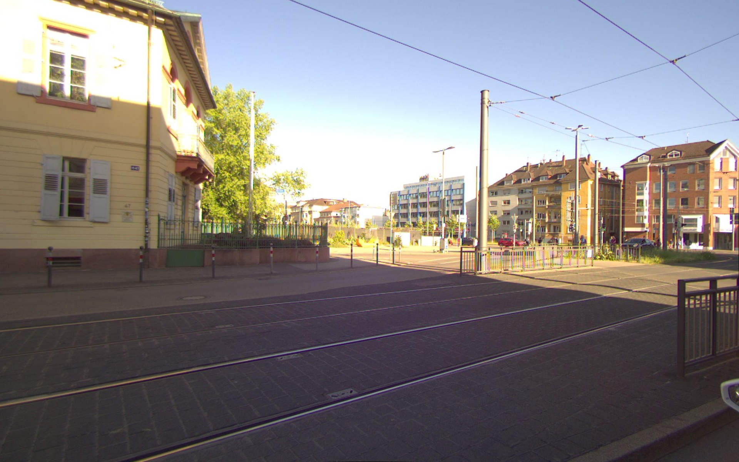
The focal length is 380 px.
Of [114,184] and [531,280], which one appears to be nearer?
[531,280]

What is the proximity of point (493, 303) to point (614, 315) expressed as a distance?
2.06 metres

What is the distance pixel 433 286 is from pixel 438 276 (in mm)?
2036

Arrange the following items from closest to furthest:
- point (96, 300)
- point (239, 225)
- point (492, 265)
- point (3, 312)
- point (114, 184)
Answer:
1. point (3, 312)
2. point (96, 300)
3. point (114, 184)
4. point (492, 265)
5. point (239, 225)

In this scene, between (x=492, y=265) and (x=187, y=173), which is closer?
(x=492, y=265)

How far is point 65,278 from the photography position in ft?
34.5

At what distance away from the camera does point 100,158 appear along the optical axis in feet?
42.6

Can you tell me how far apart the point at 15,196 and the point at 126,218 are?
2971 millimetres

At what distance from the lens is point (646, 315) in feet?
22.0

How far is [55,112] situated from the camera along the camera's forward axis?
1236cm

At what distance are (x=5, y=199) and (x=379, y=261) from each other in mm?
13617

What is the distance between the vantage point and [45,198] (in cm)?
1217

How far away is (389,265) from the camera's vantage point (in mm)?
16255

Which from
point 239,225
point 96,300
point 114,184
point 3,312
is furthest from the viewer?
point 239,225

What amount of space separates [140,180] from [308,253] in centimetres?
736

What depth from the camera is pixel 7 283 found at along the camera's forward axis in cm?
950

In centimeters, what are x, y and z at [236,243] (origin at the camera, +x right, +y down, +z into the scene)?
(-563, 39, 1577)

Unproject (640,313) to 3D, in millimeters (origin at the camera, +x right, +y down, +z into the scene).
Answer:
(4798, 1373, 6790)

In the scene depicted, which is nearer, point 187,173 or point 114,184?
point 114,184

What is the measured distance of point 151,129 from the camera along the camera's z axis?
13.8 meters

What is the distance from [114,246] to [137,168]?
9.14ft

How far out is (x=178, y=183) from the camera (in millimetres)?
17566

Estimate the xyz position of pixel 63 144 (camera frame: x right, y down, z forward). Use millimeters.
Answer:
(-10171, -2822, 12480)
